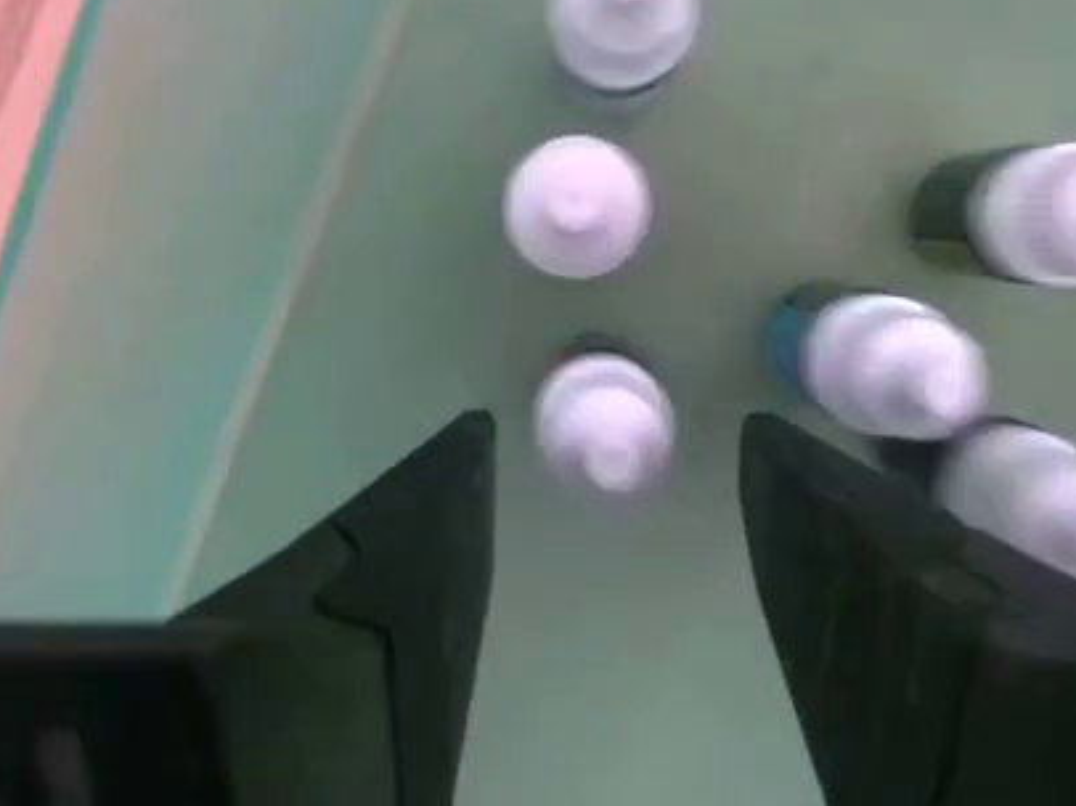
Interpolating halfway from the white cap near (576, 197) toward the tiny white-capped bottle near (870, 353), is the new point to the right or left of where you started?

right

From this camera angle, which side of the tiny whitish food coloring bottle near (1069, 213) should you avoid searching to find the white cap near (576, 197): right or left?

right

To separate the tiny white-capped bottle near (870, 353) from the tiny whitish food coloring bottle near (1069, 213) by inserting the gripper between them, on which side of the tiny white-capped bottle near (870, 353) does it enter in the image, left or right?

right

